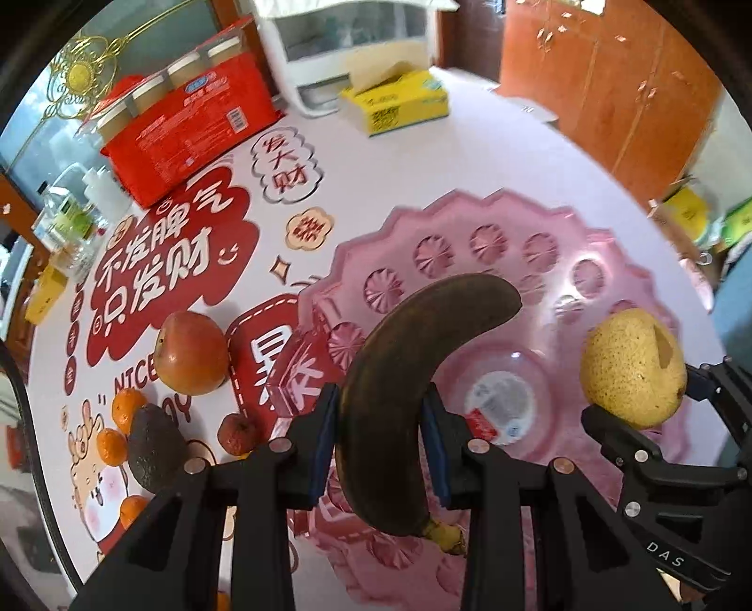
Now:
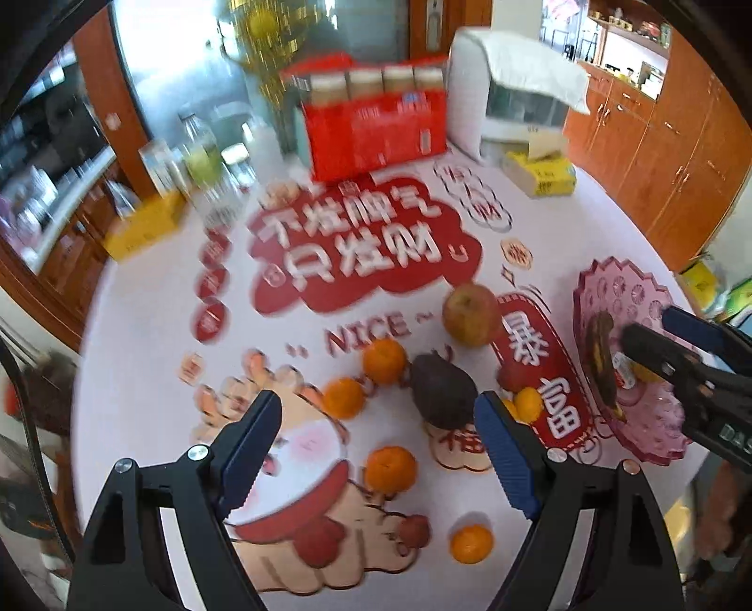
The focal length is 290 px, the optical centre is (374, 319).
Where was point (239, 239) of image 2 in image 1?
[88, 290]
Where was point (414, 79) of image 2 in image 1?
[202, 62]
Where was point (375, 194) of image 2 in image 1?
[180, 206]
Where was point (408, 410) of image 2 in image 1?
hidden
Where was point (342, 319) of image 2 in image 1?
[125, 363]
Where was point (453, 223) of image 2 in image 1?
[238, 214]
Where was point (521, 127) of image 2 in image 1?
[346, 54]
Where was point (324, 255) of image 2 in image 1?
[125, 295]
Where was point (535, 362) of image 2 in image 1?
hidden
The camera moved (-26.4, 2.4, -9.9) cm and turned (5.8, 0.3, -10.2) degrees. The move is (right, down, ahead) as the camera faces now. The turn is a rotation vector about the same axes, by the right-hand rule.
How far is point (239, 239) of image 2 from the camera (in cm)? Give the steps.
Same point in image 1: (88, 290)
Lens distortion: too large to triangulate
Depth ≈ 41.3 cm
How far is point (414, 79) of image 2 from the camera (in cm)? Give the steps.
Same point in image 1: (202, 62)
Lens distortion: too large to triangulate
Depth ≈ 38.1 cm
